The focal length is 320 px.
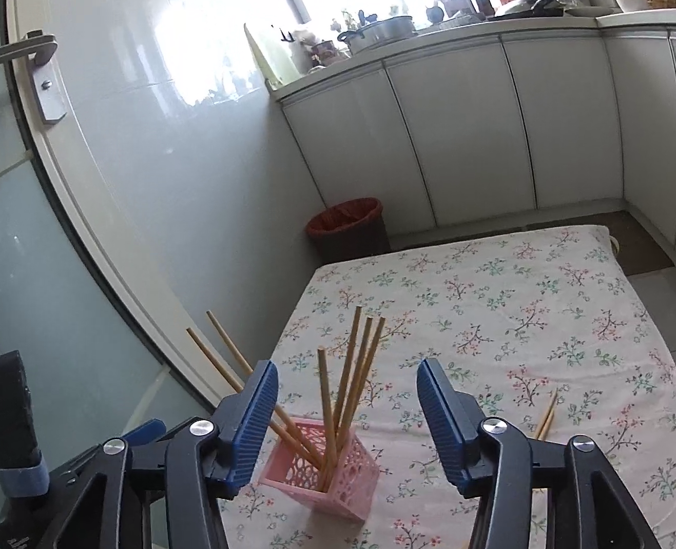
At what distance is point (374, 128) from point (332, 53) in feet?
2.217

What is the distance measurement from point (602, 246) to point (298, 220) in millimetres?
873

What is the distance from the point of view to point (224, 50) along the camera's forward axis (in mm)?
753

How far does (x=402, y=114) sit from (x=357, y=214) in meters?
0.389

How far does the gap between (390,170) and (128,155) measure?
0.844 m

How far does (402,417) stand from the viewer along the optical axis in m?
0.347

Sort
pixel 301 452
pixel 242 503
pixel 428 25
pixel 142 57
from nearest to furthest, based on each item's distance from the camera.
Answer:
pixel 301 452 < pixel 242 503 < pixel 142 57 < pixel 428 25

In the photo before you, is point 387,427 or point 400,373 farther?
point 400,373

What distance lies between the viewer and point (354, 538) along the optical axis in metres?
0.237

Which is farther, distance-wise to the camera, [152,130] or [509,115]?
[509,115]

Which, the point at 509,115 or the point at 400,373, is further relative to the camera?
the point at 509,115

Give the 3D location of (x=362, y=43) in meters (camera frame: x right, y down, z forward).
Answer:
(0.074, -0.767, 0.843)

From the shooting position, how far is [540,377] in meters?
0.304

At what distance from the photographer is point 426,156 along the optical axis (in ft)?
3.274

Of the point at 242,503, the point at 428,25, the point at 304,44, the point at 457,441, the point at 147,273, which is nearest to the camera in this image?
the point at 457,441

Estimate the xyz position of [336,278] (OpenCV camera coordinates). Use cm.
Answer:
(-0.3, 0.9, 64.8)

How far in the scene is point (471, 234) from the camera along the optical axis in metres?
1.122

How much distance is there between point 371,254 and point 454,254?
442 millimetres

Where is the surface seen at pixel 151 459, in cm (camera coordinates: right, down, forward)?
(-5.5, 5.3, 6.9)

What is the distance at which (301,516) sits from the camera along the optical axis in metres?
0.276

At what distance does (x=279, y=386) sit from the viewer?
0.465 metres

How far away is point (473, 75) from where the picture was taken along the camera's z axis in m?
0.787

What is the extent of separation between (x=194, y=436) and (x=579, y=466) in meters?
0.107
